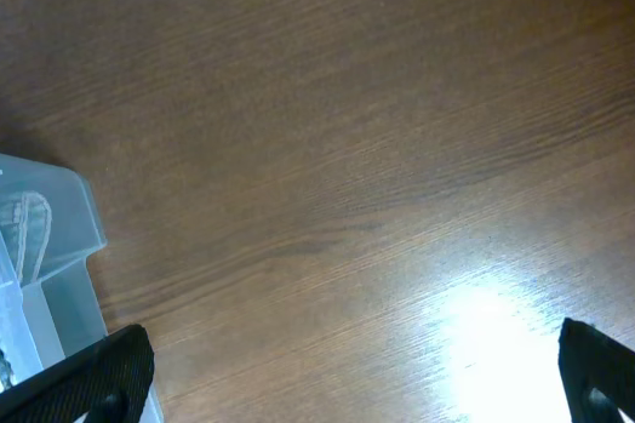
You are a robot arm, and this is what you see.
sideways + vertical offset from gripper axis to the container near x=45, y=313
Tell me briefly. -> The gripper should go 0.158 metres left and 0.069 metres down.
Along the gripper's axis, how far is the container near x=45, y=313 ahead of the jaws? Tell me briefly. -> About 0.093 metres along the axis.
